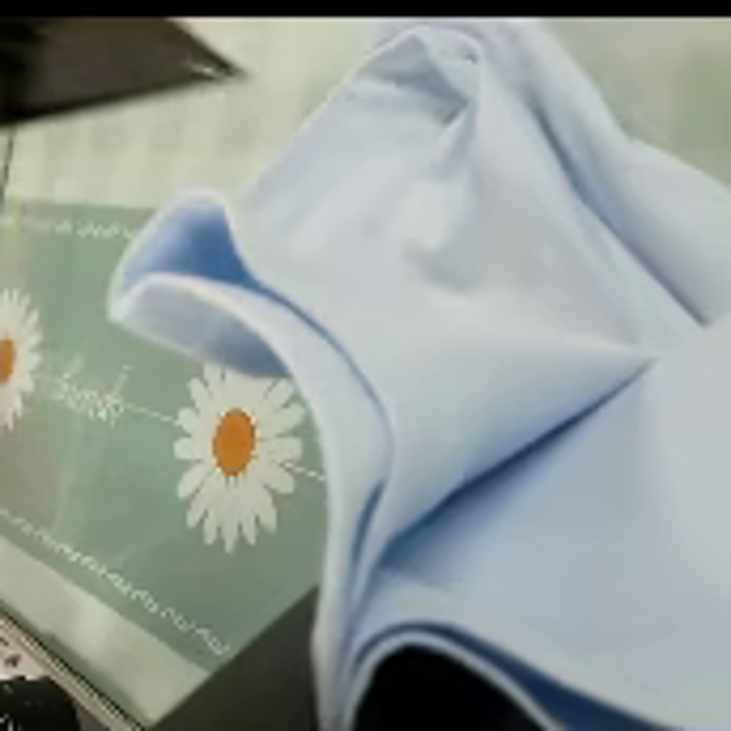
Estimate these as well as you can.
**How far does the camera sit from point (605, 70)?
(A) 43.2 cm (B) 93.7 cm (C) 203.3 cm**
(A)

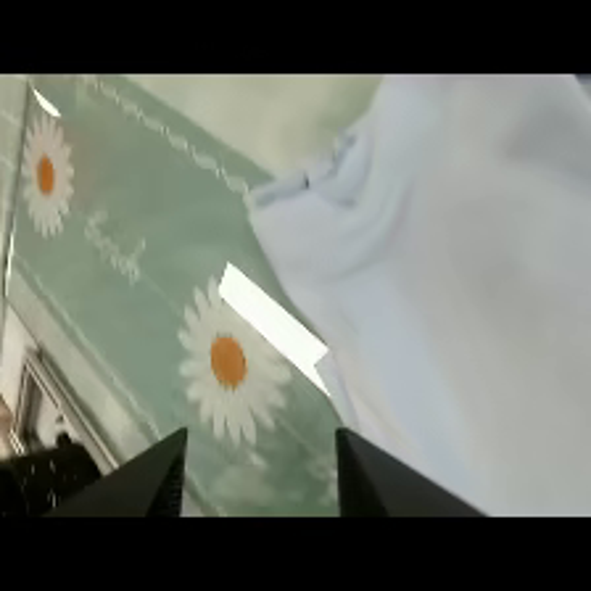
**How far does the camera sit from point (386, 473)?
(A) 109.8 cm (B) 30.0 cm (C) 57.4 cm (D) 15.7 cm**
(D)

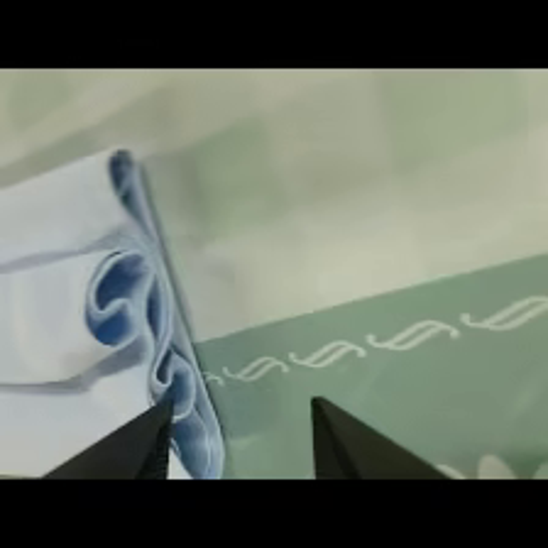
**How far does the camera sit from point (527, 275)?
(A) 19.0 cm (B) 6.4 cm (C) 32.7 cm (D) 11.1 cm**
(A)

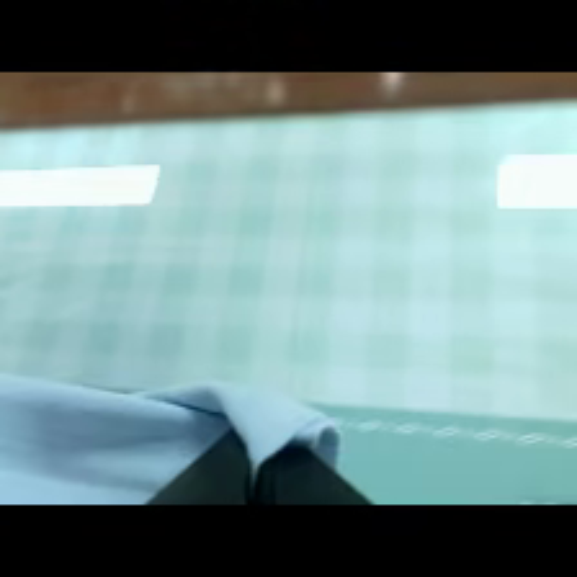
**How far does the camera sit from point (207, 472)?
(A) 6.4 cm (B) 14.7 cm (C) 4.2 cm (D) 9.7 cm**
(B)

